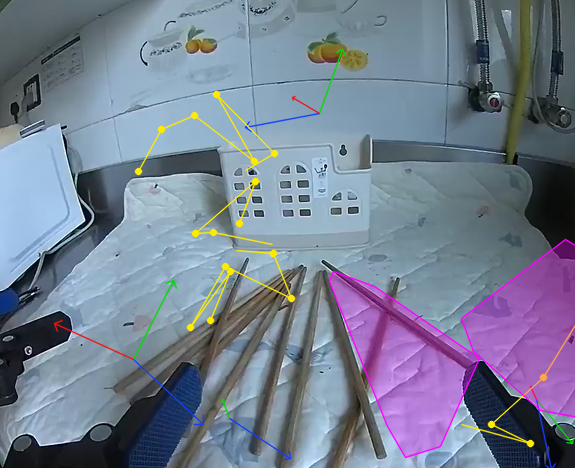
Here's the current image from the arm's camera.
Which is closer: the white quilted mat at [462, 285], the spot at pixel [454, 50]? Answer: The white quilted mat at [462, 285].
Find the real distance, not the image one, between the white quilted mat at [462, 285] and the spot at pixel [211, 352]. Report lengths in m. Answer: About 0.281 m.
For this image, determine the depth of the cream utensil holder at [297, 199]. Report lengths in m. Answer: About 0.409 m.
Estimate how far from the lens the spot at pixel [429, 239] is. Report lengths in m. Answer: About 0.429 m.
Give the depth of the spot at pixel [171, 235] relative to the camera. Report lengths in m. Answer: About 0.522 m.
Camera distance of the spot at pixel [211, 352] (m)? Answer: About 0.283 m.
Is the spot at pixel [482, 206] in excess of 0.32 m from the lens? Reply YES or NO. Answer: YES.
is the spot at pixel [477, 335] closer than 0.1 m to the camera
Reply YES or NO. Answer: NO.
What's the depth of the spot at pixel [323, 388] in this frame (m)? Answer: About 0.234 m.
